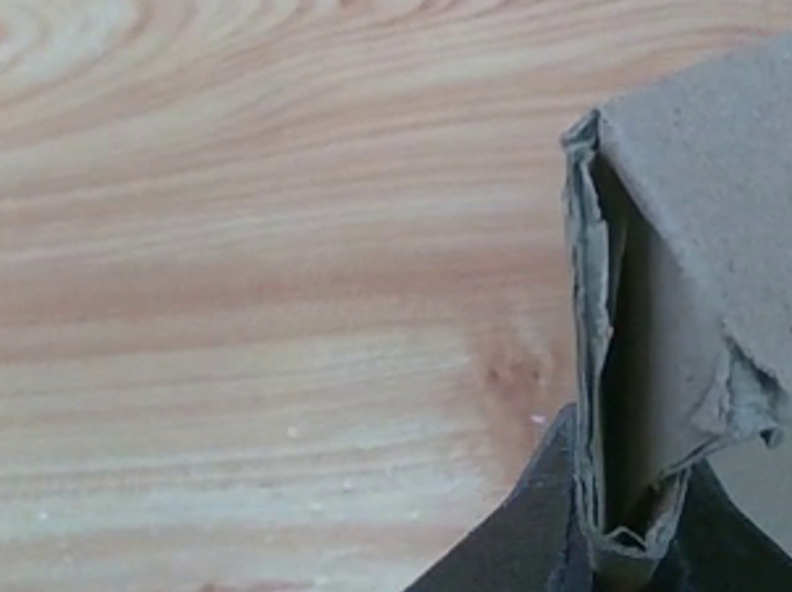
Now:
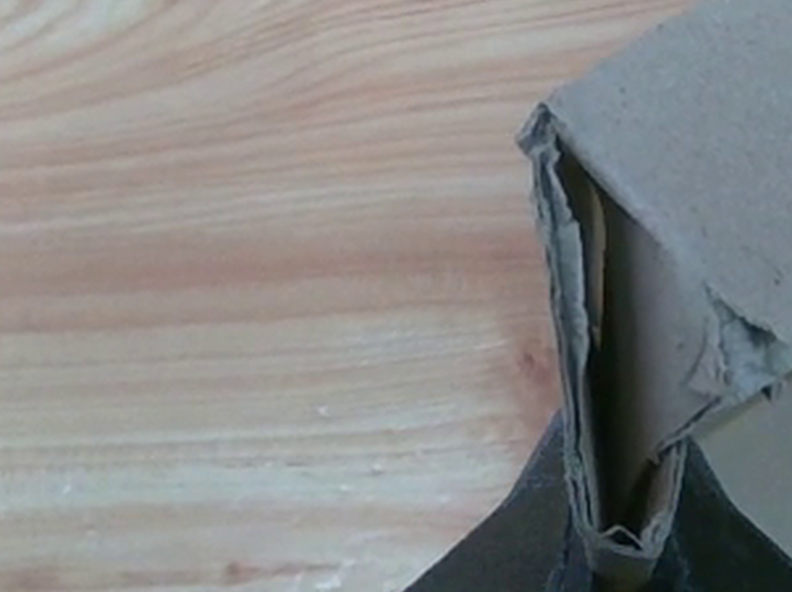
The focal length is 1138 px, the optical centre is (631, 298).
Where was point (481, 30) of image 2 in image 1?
[439, 53]
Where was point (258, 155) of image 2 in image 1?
[223, 182]
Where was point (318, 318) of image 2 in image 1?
[286, 341]
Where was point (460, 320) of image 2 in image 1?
[425, 339]
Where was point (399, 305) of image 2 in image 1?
[366, 325]
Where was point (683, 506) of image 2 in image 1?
on the gripper
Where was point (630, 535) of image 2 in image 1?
on the gripper
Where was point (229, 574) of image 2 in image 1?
out of view
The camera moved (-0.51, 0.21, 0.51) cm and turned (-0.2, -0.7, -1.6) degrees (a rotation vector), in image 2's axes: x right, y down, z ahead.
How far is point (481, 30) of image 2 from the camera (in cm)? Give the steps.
In image 1: (439, 53)
Lens distortion: small
Without the rotation = (439, 53) rotated by (0.2, 0.7, 1.6) degrees = (460, 44)
Disparity in x = 460 - 481 = -21 px
Pixels from centre = 460 - 631 = -171 px
Depth = (focal length * move right - pixels from centre * move ahead) / disparity = (1138 * (-0.51) - (-171) * 0.51) / (-21) = (-580.38 - (-87.21)) / (-21) = -493.17 / (-21) = 23.5 cm
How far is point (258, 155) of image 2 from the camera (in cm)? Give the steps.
In image 1: (223, 182)
Lens distortion: small
Without the rotation = (223, 182) rotated by (0.2, 0.7, 1.6) degrees = (242, 167)
Disparity in x = 242 - 258 = -16 px
Pixels from centre = 242 - 631 = -389 px
Depth = (focal length * move right - pixels from centre * move ahead) / disparity = (1138 * (-0.51) - (-389) * 0.51) / (-16) = (-580.38 - (-198.39)) / (-16) = -381.99 / (-16) = 23.9 cm
